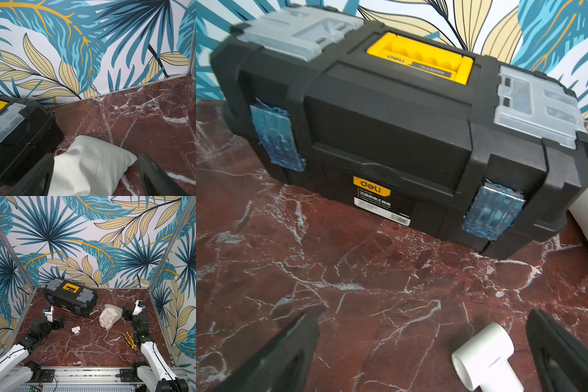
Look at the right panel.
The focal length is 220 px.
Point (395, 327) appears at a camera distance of 260 mm.
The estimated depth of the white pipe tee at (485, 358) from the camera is 212 mm.
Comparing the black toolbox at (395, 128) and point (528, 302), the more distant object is point (528, 302).
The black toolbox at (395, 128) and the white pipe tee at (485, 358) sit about 233 mm from each other.
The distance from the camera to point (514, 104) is 218 mm.
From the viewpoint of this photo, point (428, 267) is 301 mm away.
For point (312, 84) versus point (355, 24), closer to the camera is point (312, 84).
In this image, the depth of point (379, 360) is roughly 241 mm.
